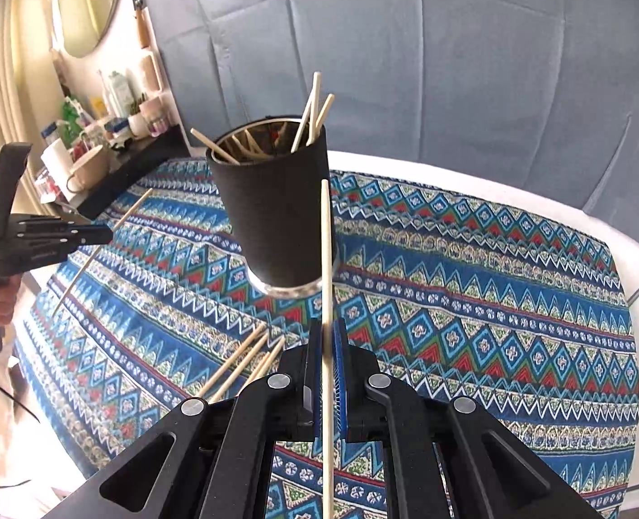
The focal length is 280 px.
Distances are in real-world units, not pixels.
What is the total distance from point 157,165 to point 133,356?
521 mm

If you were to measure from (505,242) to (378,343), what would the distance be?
234 millimetres

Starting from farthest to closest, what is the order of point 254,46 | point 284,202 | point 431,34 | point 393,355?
point 254,46
point 431,34
point 393,355
point 284,202

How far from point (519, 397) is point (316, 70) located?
0.53 meters

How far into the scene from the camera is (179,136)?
2.063ft

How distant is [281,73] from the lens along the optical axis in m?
0.41

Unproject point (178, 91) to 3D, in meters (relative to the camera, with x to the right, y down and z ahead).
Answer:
(-0.343, -0.408, 0.522)

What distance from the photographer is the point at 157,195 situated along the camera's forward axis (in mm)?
500

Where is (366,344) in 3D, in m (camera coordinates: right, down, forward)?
(0.045, 0.081, 0.256)

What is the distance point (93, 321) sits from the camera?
302 millimetres

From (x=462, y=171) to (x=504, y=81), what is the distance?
0.18 m

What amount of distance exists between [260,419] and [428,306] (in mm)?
253

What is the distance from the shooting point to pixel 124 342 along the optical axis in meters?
0.28

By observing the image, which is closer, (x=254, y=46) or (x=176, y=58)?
(x=254, y=46)

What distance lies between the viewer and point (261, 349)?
0.27m

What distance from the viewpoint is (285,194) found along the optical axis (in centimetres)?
21.7

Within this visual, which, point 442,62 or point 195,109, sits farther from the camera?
point 195,109

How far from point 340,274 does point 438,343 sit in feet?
0.44

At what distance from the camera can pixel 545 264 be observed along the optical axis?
29.0cm

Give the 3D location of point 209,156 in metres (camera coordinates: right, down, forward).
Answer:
(-0.094, -0.087, 0.213)

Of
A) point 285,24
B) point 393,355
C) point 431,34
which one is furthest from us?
point 285,24

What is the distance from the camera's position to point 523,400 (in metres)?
0.19

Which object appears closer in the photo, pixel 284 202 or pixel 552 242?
pixel 284 202
